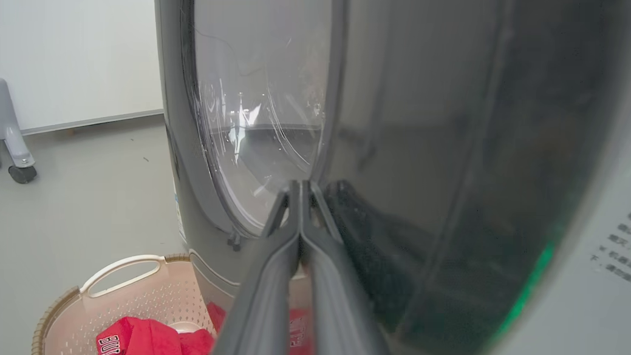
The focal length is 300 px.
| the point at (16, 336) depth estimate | 16 in |
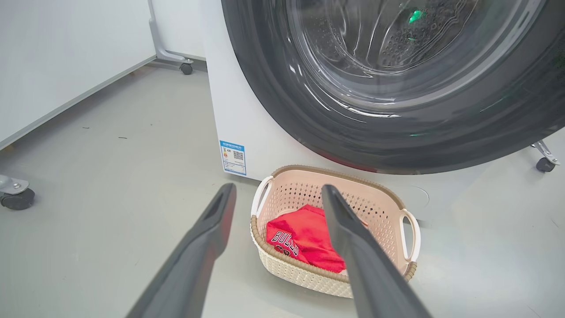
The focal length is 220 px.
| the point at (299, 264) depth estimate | 12 in |
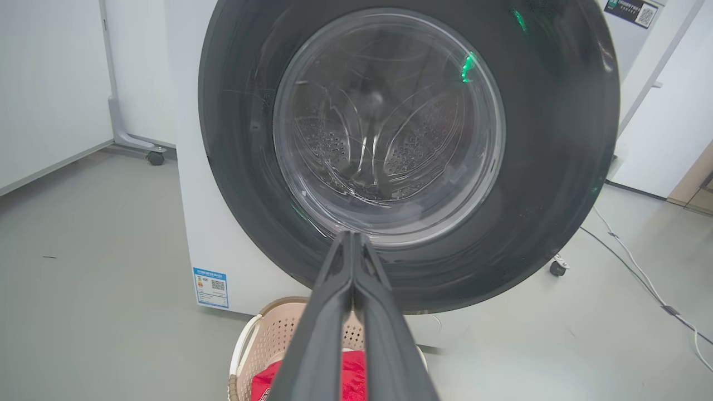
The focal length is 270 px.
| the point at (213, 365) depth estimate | 18 in |
